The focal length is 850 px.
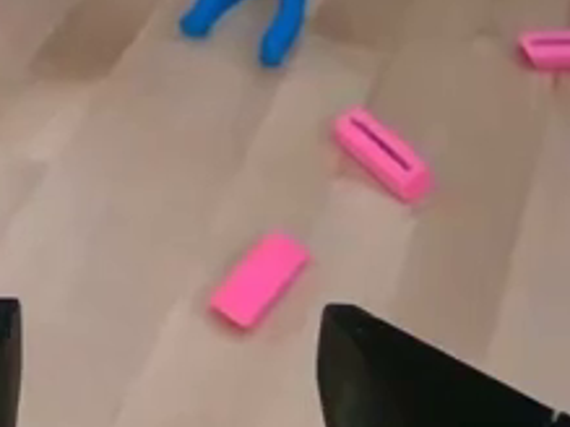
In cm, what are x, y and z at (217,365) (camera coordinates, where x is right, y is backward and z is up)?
(-3.2, -39.2, -7.0)

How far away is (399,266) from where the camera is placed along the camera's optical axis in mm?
441

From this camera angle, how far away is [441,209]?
0.466 metres

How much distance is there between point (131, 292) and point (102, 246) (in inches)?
1.21

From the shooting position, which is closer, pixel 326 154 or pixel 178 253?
pixel 178 253

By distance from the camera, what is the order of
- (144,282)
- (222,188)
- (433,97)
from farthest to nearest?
(433,97), (222,188), (144,282)

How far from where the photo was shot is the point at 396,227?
455mm

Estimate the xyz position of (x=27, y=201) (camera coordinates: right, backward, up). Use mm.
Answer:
(-134, -425, 6)

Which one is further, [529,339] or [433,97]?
[433,97]

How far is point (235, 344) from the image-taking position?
1.312 feet

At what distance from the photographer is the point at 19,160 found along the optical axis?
1.445 ft

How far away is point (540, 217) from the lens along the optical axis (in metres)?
0.473

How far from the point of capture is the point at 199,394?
1.255ft

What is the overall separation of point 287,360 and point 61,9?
266 mm

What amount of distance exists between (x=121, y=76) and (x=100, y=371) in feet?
0.612

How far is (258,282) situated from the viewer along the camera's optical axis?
0.411 m

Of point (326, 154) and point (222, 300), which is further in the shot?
point (326, 154)

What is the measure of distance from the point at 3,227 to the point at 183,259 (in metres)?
0.093

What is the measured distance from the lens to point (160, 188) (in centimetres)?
44.5

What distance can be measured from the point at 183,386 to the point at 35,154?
0.155 metres

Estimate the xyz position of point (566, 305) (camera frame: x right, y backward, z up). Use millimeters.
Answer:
(129, -444, -44)

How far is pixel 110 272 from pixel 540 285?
20.9 centimetres

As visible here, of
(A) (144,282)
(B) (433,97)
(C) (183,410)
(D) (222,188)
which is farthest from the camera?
(B) (433,97)
